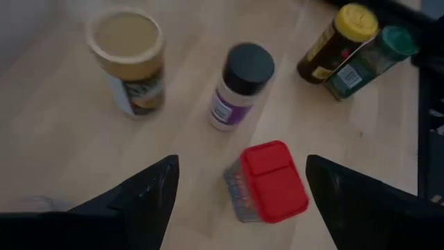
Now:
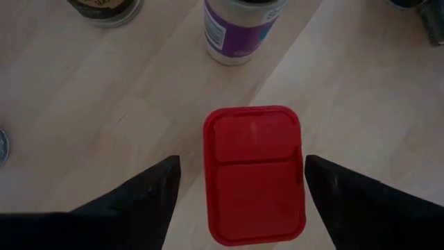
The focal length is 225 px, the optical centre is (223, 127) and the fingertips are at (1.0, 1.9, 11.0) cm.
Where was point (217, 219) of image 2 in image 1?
[263, 207]
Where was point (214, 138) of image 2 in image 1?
[249, 163]
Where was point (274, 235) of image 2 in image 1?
[294, 209]
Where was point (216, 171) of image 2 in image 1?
[255, 180]
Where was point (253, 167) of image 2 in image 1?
[270, 174]
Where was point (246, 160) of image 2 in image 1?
[266, 171]
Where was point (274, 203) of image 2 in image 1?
[286, 190]
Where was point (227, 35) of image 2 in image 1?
[232, 112]
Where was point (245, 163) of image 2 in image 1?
[265, 172]
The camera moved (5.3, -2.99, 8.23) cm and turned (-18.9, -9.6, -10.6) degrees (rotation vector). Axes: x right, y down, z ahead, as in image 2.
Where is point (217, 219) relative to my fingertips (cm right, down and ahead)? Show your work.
Match in image 1: (263, 207)
Lens distortion: small
Corrected for the turn = (263, 207) rotated by (18.9, 9.6, 10.6) degrees = (291, 141)
Disparity in y = 141 - 219 = -78 px
Pixels from centre = 141 - 127 = 14 px
Depth = (focal length * move down - pixels from centre * move ahead) / disparity = (225 * (-2.99) - 14 * 8.23) / (-78) = (-672.75 - 115.22) / (-78) = -787.97 / (-78) = 10.1 cm
Right of the camera = (x - centre x) * depth / focal length = (217 - 223) * 10.1 / 225 = -0.3 cm
Down from the camera = (y - centre y) * depth / focal length = (219 - 127) * 10.1 / 225 = 4.1 cm
From the fingertips = (right, down, depth) - fingertips = (-0.3, 4.1, 10.1) - (1.0, 1.9, 11.0) = (-1.3, 2.2, -0.9) cm
Between the fingers? no
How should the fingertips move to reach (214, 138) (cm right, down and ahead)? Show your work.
Match in image 1: (249, 163)
Lens distortion: small
Corrected for the turn = (249, 163) rotated by (18.9, 9.6, 10.6) degrees = (288, 96)
Disparity in x = 288 - 214 = 74 px
Pixels from centre = 288 - 223 = 65 px
Depth = (focal length * move right - pixels from centre * move ahead) / disparity = (225 * 5.3 - 65 * 8.23) / 74 = (1192.5 - 534.95) / 74 = 657.55 / 74 = 8.9 cm
Right of the camera = (x - centre x) * depth / focal length = (214 - 223) * 8.9 / 225 = -0.4 cm
Down from the camera = (y - centre y) * depth / focal length = (138 - 127) * 8.9 / 225 = 0.4 cm
From the fingertips = (right, down, depth) - fingertips = (-0.4, 0.4, 8.9) - (1.0, 1.9, 11.0) = (-1.4, -1.5, -2.1) cm
Between the fingers? no
